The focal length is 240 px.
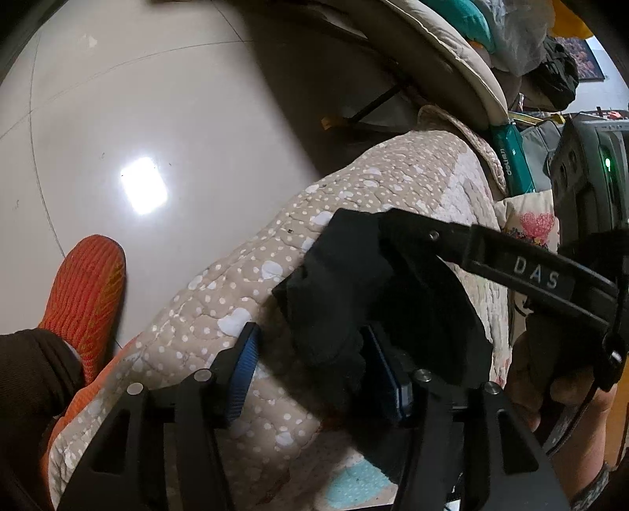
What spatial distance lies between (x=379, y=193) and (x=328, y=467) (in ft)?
0.68

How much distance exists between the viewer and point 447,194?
23.2cm

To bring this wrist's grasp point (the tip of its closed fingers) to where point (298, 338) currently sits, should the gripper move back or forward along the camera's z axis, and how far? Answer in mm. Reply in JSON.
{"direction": "back", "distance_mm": 20}

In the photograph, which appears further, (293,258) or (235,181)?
(235,181)

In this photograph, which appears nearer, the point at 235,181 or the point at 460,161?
the point at 460,161

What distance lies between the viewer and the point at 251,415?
9.8cm

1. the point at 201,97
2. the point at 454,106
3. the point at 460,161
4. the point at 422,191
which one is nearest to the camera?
the point at 422,191

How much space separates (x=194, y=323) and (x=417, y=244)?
13.2 centimetres

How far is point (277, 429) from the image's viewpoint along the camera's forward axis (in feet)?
0.32

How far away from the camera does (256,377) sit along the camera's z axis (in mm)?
107

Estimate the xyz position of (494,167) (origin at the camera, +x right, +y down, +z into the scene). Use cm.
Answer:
(37.4, -20.1, 36.7)

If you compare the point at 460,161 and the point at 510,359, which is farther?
the point at 510,359

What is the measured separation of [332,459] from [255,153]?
0.53 meters

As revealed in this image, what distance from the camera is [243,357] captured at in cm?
9.1

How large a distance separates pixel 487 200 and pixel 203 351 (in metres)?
0.44

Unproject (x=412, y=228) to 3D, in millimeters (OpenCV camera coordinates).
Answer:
(57, -21, 130)

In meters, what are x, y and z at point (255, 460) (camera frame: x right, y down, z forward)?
(-0.028, 0.096, 0.087)

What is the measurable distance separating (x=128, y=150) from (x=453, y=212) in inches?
20.53

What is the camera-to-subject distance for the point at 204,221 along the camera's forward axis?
41.0 cm

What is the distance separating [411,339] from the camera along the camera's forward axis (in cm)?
13.8

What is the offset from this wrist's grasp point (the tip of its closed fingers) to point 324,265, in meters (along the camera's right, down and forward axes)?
(0.006, -0.034, 0.002)

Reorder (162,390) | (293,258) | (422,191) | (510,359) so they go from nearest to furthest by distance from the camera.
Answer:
1. (162,390)
2. (293,258)
3. (422,191)
4. (510,359)

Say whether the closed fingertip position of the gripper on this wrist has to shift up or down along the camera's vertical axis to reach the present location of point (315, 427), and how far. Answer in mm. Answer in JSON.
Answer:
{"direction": "down", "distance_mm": 50}

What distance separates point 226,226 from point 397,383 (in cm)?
43.0

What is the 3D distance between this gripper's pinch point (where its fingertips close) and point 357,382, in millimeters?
41

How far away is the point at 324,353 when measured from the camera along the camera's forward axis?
105 mm

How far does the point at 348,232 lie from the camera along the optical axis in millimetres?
149
